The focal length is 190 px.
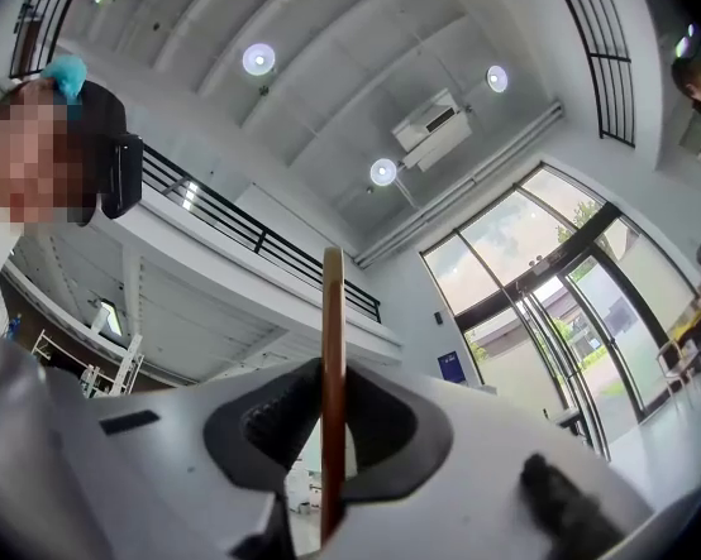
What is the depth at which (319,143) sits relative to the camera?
3560 millimetres

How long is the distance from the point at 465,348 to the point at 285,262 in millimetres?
2838

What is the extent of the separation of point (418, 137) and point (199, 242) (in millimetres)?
3902

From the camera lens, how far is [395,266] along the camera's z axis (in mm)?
4257

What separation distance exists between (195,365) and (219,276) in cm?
377.9

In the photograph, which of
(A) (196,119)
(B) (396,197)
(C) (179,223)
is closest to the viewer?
(C) (179,223)

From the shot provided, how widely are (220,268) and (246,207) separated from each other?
5.448 ft

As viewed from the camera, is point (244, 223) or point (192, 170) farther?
point (192, 170)

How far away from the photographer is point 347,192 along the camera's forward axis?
14.489 ft

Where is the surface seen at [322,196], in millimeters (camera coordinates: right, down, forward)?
(-687, -2070, 4417)

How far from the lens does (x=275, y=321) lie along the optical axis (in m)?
1.86

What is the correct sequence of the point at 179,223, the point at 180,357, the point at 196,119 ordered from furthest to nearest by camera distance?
the point at 180,357 → the point at 196,119 → the point at 179,223

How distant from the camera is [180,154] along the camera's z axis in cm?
296.2

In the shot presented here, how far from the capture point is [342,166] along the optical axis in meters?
3.98

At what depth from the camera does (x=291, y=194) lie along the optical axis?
11.650 feet

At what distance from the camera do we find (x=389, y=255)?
14.989ft

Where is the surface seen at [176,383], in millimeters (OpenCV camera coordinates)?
(-4777, 3040, 3785)

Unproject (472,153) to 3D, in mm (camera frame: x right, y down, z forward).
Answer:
(2980, -2940, 3621)

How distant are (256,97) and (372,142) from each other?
9.092ft

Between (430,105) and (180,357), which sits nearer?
(430,105)

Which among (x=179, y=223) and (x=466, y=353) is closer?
(x=179, y=223)

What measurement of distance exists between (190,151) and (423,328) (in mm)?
6215

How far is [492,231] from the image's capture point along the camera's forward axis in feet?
10.58
